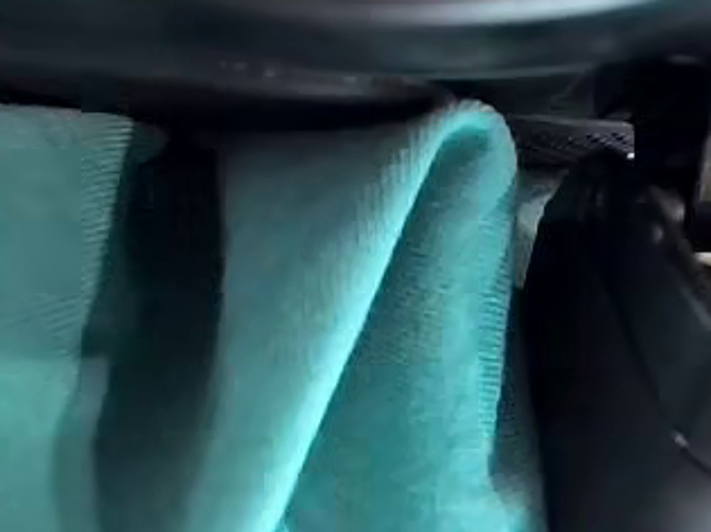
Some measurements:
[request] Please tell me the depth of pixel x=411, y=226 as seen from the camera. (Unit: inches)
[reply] Around 2.2 in
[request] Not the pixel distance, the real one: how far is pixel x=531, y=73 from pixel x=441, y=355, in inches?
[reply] Around 1.0 in
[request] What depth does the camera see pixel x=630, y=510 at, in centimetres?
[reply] Around 5.6 cm
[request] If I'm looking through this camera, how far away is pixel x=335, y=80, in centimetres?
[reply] Around 5.7 cm
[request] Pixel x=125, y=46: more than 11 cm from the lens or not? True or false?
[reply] False
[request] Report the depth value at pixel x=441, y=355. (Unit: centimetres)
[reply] Around 5.7 cm
